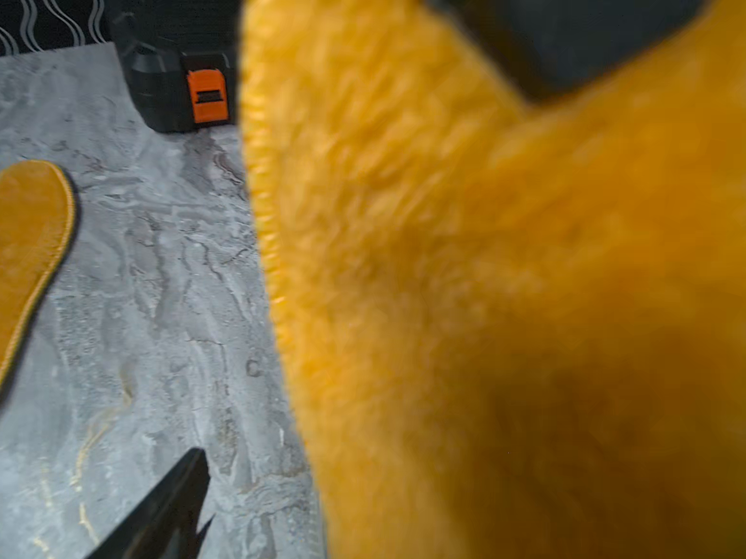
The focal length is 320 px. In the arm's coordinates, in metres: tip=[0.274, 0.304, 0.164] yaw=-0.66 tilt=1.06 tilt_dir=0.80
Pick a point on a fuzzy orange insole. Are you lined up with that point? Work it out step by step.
Fuzzy orange insole: pixel (12, 239)
Spot straight below the gripper: (284, 492)
Error right in the picture ≈ -0.241 m
Error up in the picture ≈ 0.165 m
Picture right, in the arm's axes = (cos(yaw), sin(yaw)) = (cos(-0.66), sin(-0.66)) = (0.790, -0.613)
Picture up, in the arm's axes = (-sin(yaw), cos(yaw)) = (0.613, 0.790)
Move = error right × picture right + error up × picture up = -0.241 × (0.790, -0.613) + 0.165 × (0.613, 0.790) = (-0.089, 0.278) m
New position = tip + move = (0.274, 0.304) + (-0.089, 0.278) = (0.185, 0.582) m
Length of the move = √((-0.089)² + 0.278²) = 0.292 m
Lined up (within 0.02 m)? 0.292 ≥ 0.02, so no
